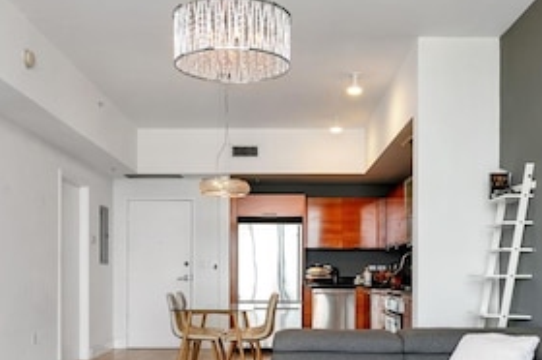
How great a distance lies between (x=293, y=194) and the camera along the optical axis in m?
9.03

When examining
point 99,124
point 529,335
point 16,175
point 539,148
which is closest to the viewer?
point 529,335

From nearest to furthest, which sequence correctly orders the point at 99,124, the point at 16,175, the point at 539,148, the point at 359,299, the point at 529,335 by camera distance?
1. the point at 529,335
2. the point at 539,148
3. the point at 16,175
4. the point at 99,124
5. the point at 359,299

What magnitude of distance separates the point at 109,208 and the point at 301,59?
4.15 m

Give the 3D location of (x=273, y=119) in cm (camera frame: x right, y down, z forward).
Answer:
(4, -72, 807)

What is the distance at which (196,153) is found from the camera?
8.64 metres

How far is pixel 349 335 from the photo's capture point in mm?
3797

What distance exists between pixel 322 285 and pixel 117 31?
474 cm

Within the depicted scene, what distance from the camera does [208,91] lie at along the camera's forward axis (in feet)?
22.6

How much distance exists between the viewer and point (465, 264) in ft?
16.1

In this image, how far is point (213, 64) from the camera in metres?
2.96

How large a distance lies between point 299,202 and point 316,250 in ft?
2.51

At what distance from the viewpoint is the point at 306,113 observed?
7.75 m

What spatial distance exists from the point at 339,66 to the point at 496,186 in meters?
1.93

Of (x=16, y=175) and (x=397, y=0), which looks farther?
(x=16, y=175)

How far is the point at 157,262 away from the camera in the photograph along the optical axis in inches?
355

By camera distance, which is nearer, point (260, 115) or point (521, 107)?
point (521, 107)

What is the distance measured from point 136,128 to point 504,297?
5.52 metres

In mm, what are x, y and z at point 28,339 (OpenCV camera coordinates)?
(-2242, 1481, 5930)

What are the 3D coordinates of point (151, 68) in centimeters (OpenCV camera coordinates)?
(-108, -99, 614)

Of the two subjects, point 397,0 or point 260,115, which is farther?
point 260,115

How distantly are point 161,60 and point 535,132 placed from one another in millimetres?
3215

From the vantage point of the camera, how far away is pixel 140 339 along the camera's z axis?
8.85m
